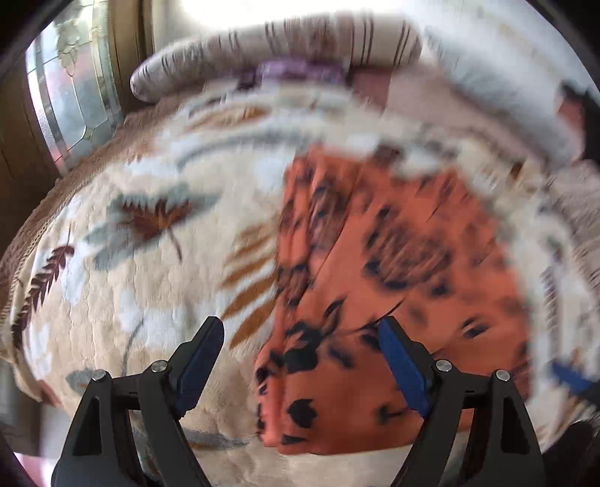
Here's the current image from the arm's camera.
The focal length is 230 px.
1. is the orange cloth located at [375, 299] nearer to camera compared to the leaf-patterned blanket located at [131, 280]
yes
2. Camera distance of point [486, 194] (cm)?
roughly 31.3cm
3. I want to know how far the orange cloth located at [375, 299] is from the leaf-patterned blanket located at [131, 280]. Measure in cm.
roughly 19.3cm
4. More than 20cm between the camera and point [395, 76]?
yes
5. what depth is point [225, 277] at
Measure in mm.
roughly 173mm
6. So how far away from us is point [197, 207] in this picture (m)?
roughly 0.216m
